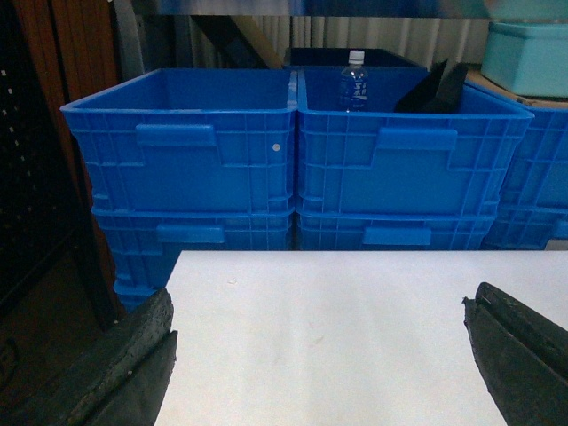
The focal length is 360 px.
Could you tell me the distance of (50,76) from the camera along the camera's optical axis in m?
0.809

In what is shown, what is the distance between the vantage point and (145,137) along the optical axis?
0.465 metres

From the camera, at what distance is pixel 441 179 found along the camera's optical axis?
518mm

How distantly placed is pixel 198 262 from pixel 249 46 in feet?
3.190

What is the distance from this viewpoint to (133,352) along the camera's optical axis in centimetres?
8.2

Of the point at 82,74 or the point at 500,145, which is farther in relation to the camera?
the point at 82,74

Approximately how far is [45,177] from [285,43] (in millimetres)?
1398

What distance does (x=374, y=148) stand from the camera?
0.491 metres

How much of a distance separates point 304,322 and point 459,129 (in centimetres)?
32.4

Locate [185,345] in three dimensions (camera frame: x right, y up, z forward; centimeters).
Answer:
(-11.9, -13.8, 39.8)

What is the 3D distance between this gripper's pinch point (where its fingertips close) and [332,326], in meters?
0.343

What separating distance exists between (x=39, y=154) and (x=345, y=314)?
2.608ft

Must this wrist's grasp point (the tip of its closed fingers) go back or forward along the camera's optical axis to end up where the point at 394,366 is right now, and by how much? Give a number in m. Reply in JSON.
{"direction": "forward", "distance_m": 0.276}

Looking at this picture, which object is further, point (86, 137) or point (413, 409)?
point (86, 137)

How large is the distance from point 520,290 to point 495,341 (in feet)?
1.565

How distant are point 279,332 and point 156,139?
0.290 m

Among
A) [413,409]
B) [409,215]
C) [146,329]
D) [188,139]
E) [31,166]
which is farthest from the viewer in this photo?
[31,166]

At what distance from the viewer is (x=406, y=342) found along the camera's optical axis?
15.99 inches

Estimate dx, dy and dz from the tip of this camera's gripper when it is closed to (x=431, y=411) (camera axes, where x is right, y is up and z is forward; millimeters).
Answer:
(122, -155, 234)

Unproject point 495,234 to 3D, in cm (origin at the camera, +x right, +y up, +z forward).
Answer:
(34.6, -2.2, 60.9)

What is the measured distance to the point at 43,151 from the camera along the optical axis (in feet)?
2.723

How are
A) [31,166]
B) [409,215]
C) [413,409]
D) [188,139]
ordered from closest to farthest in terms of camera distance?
1. [413,409]
2. [188,139]
3. [409,215]
4. [31,166]

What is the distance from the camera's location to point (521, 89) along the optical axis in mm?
580

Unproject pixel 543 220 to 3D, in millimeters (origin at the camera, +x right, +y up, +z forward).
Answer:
(411, 2, 584)

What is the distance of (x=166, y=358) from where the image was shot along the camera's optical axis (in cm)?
10.7

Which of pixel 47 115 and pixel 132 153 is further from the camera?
pixel 47 115

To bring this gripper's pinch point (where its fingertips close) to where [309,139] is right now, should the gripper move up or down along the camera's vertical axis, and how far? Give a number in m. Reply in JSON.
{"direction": "up", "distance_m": 0.135}
